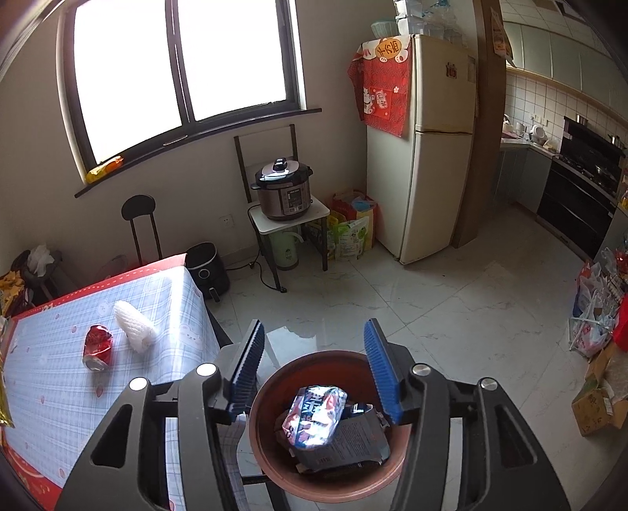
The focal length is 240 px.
Camera distance of the spot at (493,295) (feet)? Round it. Just the number.
=> 4
The small black bin at (206,271) nearer to the lens than the black stool at (139,207)?
=> No.
Which one is deeper in the image, the round brown bin at (271,460) or the fridge at (428,142)?
=> fridge
Calculate the distance from the fridge at (428,142) to the spot at (183,138). Measure in feet. Round it. Just the number.
=> 4
What's the range from the camera to the spot at (265,133) (feet)? Round it. Just the number.
=> 4
Which of the spot at (369,309) or the cooker at (283,189) is the shorter distance from the camera?
=> cooker at (283,189)
What's nearer the camera in this picture, the spot at (183,138) or the spot at (369,222)?
=> spot at (183,138)
